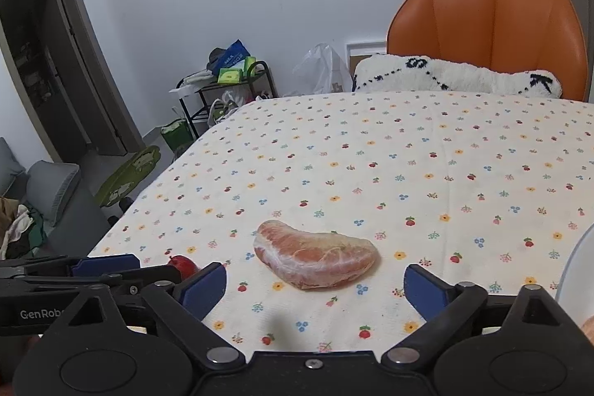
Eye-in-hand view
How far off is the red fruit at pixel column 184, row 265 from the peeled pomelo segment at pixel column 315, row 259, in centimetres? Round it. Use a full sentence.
The distance separating the peeled pomelo segment and the red fruit is roughly 10 centimetres.
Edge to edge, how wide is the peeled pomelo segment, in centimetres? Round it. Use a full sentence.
The breadth of the peeled pomelo segment is about 4 centimetres.
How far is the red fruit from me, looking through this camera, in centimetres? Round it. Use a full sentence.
The range from the camera to the red fruit is 20 centimetres.
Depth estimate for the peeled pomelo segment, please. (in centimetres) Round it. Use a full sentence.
The camera is separated from the peeled pomelo segment by 18 centimetres.
